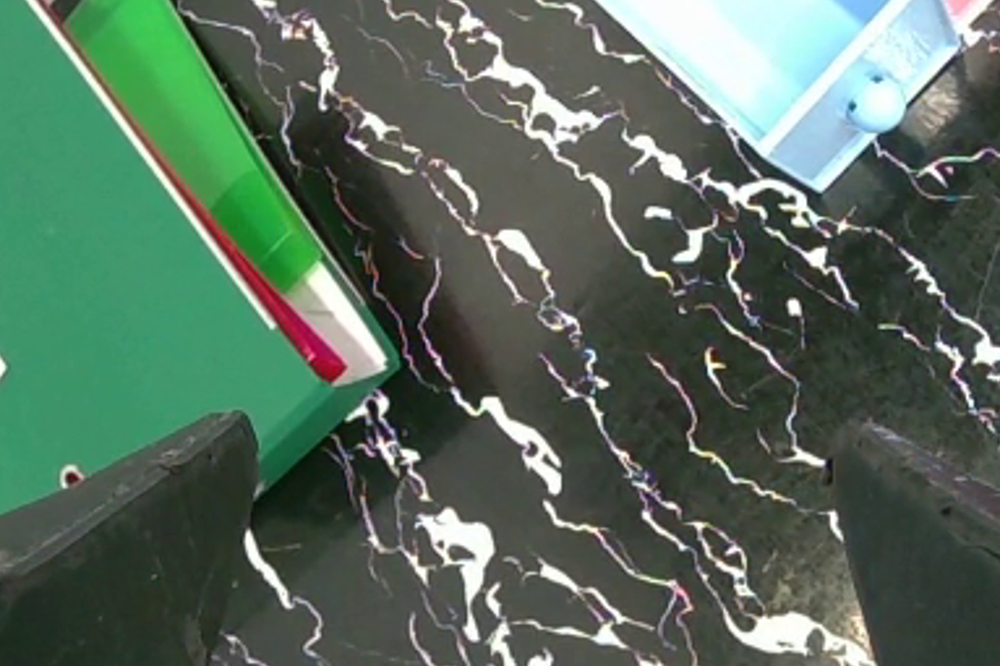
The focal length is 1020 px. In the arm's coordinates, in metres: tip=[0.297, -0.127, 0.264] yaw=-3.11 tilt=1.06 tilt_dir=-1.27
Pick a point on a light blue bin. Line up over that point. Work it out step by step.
Light blue bin: at (797, 24)
Where the gripper would land: (843, 441)
Error right in the picture ≈ -0.012 m
Error up in the picture ≈ 0.160 m
Picture right, in the arm's axes = (cos(yaw), sin(yaw)) = (cos(-3.11), sin(-3.11)) = (-1.000, -0.032)
Picture up, in the arm's axes = (-sin(yaw), cos(yaw)) = (0.032, -1.000)
Move = error right × picture right + error up × picture up = -0.012 × (-1.000, -0.032) + 0.160 × (0.032, -1.000) = (0.017, -0.160) m
Goal = tip + move = (0.297, -0.127) + (0.017, -0.160) = (0.314, -0.287) m
Length of the move = √(0.017² + (-0.160)²) = 0.161 m
Lined up already (within 0.02 m)? 0.161 ≥ 0.02, so no
